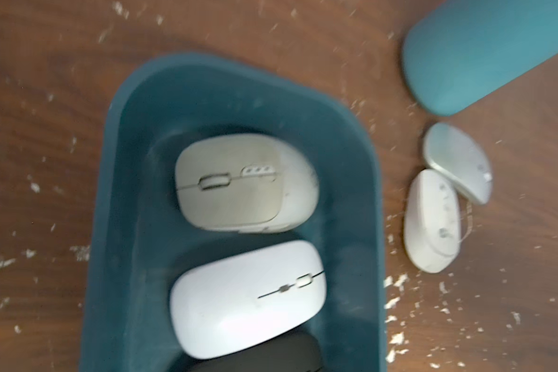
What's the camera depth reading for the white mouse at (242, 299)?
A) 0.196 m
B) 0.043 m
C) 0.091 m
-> A
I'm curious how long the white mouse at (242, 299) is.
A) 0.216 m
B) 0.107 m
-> B
